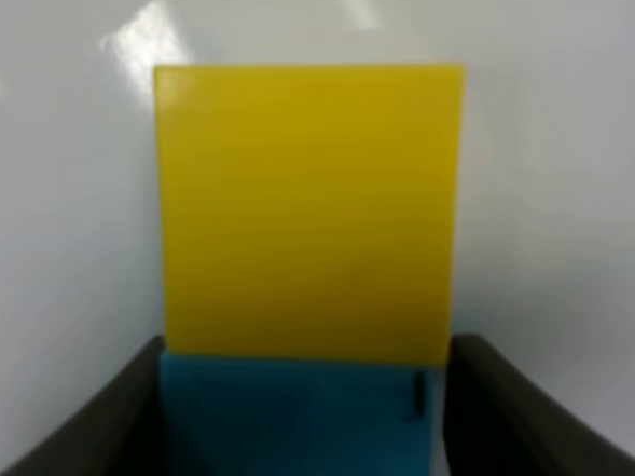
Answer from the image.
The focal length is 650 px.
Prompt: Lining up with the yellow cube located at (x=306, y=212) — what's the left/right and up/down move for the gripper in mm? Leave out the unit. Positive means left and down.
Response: (+2, -38)

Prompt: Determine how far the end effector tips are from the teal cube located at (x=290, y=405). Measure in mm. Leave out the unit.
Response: 21

